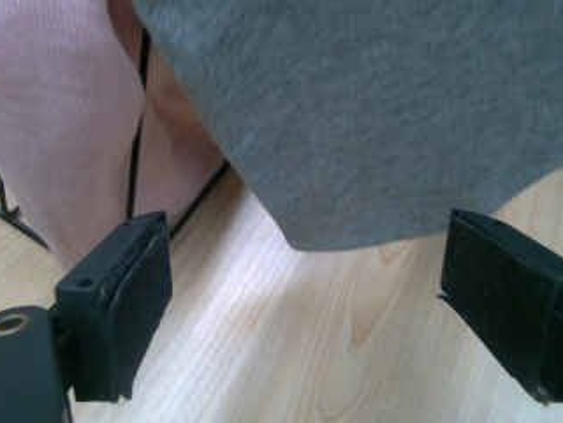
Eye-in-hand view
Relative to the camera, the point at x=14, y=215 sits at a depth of 23.5 centimetres.
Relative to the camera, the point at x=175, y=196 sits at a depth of 22.7 centimetres.
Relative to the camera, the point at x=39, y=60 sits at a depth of 10.6 centimetres.
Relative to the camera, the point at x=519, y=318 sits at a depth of 7.6 centimetres.
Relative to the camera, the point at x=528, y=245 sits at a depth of 8.0 centimetres.
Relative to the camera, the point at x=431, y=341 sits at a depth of 22.2 centimetres.
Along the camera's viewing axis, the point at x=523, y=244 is 8.0 centimetres out.
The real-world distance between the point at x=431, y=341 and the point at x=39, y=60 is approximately 22.7 centimetres.
